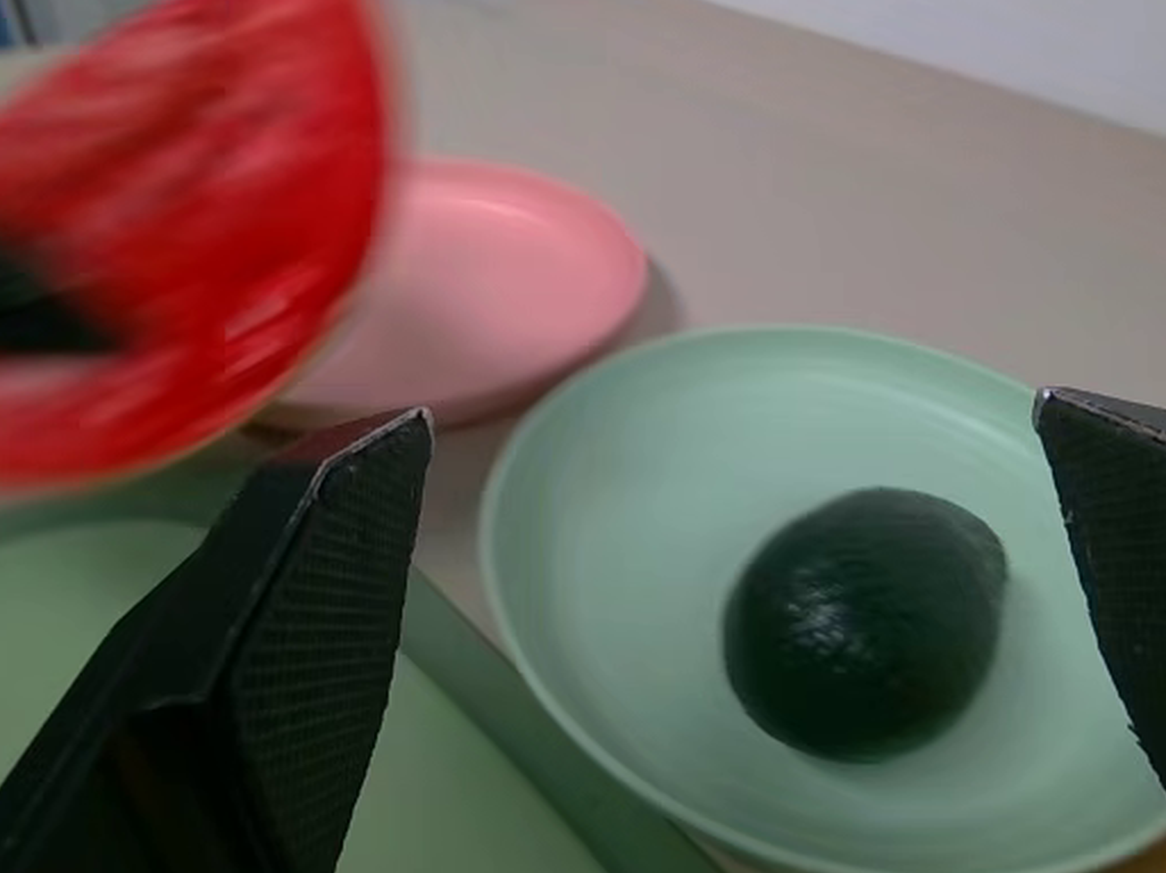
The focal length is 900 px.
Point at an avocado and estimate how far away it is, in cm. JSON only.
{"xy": [867, 619], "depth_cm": 18.7}
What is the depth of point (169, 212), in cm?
18.2
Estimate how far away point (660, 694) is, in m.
0.206
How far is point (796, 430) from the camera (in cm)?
28.9
